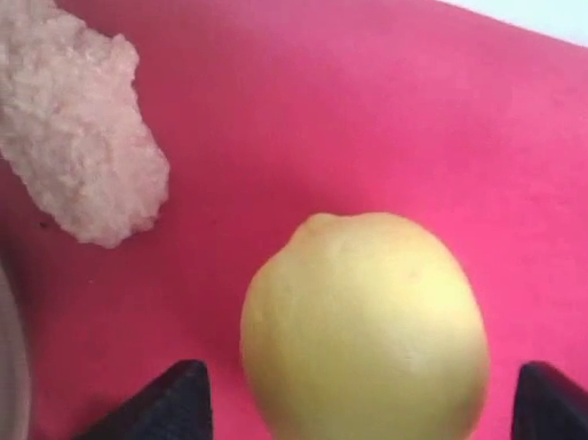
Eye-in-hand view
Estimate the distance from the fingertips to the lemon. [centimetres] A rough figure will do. 2
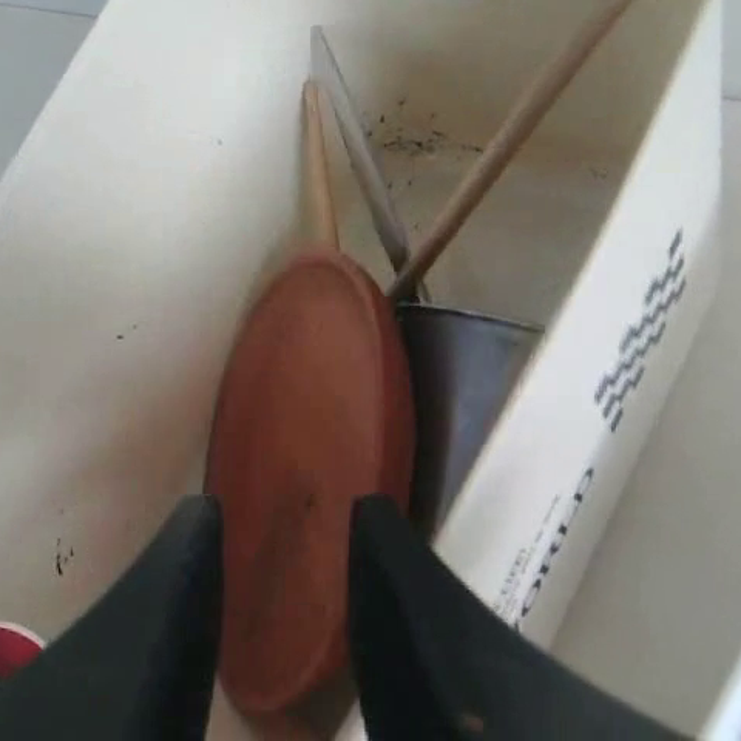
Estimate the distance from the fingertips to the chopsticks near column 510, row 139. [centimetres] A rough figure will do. 22
